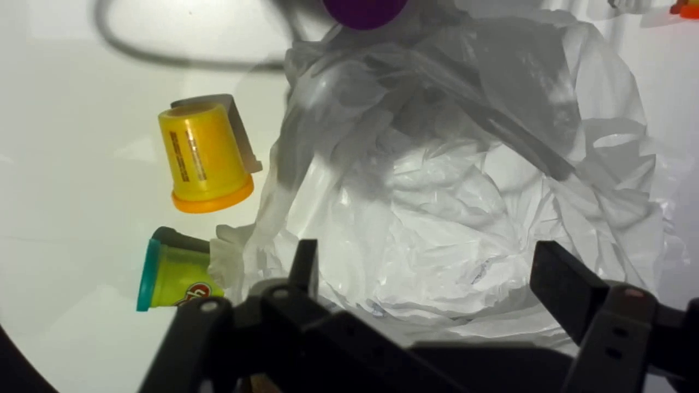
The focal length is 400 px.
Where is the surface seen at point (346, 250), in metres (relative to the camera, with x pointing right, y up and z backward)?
(-0.004, -0.041, -0.318)

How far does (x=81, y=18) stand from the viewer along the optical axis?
217 mm

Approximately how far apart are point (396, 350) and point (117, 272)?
0.305 metres

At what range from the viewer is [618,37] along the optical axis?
0.910ft

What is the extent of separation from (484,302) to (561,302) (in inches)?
10.74

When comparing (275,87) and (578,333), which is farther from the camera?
(275,87)

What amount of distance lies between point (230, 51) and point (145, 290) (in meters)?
0.163

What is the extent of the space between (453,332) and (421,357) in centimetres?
30.8

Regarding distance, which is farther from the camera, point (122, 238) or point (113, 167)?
point (122, 238)

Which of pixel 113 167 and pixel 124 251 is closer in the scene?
pixel 113 167

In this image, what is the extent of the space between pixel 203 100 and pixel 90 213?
12.1cm

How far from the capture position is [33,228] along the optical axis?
0.933 feet

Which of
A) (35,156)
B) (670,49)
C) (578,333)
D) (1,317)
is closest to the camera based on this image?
(578,333)

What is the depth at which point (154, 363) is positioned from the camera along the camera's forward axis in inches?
3.45

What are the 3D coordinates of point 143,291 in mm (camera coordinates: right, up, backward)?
(-137, -60, -264)

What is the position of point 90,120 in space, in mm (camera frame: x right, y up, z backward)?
(-162, 49, -249)

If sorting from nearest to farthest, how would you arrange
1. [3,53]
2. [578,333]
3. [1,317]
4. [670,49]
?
[578,333]
[3,53]
[670,49]
[1,317]

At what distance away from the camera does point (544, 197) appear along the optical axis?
1.056 feet

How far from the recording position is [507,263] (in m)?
0.350

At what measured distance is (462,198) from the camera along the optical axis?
0.309m

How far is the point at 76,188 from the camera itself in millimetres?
272

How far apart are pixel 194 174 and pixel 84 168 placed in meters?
0.090

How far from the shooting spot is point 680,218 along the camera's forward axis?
39.8 centimetres
